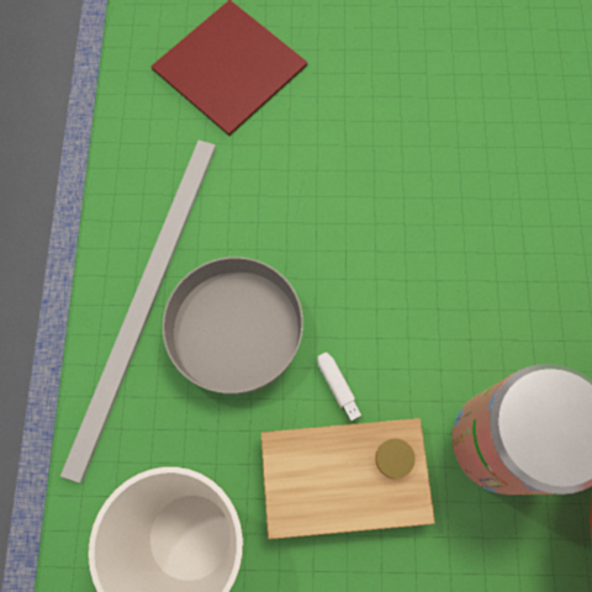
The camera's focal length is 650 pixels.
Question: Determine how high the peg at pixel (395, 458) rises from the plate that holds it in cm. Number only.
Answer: 0.8

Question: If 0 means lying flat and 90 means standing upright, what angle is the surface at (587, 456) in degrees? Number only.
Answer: 0

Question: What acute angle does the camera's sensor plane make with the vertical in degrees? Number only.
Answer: 73

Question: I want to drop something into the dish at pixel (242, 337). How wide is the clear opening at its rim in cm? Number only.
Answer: 10.0

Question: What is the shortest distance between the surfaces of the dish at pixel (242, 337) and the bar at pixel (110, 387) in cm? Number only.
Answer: 2.1

